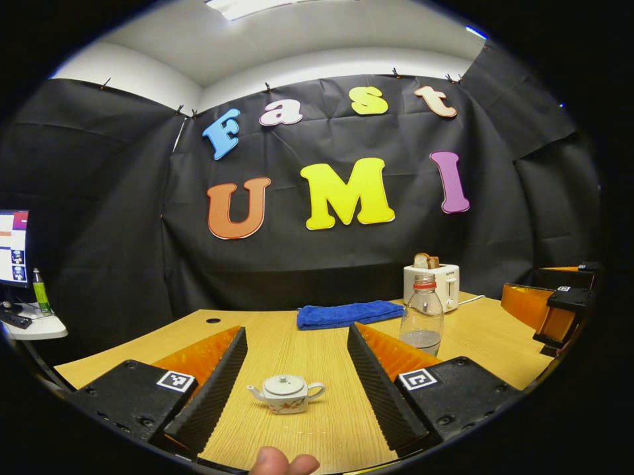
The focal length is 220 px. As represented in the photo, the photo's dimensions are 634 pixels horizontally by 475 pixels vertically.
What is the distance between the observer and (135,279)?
24.80 inches

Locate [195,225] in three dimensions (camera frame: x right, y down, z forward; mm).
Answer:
(-546, -62, 843)

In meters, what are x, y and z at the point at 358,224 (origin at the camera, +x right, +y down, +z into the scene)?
(0.158, -0.055, 0.779)

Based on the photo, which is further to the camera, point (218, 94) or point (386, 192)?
point (218, 94)

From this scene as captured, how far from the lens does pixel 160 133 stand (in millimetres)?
807

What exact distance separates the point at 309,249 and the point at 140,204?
0.812 metres

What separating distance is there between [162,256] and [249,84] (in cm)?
143.0

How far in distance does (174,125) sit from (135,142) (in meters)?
0.354

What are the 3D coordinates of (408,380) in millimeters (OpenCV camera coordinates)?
(38, 64, 59)

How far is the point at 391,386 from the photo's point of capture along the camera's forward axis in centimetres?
6.2

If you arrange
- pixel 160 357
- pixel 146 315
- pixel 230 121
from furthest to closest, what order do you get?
pixel 230 121
pixel 146 315
pixel 160 357

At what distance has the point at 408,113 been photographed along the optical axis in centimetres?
80.7

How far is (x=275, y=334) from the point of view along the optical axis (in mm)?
521

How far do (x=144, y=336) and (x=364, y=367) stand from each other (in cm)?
62.2

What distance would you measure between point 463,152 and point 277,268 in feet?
3.381

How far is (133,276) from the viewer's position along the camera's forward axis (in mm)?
624

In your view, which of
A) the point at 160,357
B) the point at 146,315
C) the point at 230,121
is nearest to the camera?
the point at 160,357

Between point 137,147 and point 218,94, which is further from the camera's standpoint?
point 218,94

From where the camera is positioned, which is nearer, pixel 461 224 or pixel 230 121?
pixel 461 224

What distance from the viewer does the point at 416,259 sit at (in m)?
0.669

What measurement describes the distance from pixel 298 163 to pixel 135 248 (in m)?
0.834

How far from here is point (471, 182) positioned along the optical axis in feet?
2.352

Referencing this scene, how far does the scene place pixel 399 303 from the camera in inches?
27.14
